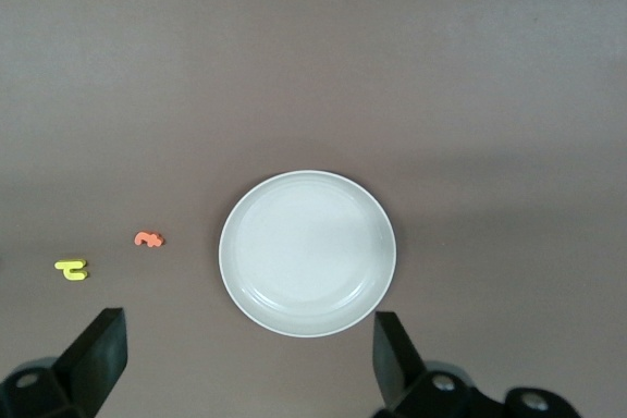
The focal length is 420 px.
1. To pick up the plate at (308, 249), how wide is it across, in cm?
19.9 centimeters
